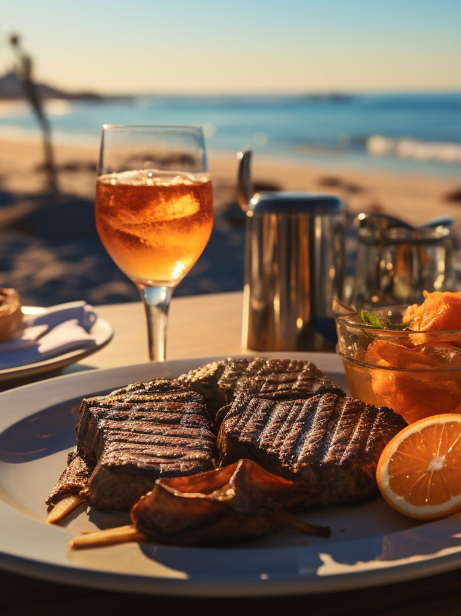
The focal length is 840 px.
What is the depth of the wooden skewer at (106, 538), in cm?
29.4
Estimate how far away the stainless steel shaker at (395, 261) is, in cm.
68.7
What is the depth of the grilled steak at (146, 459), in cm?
36.9
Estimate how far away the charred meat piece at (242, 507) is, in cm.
30.9
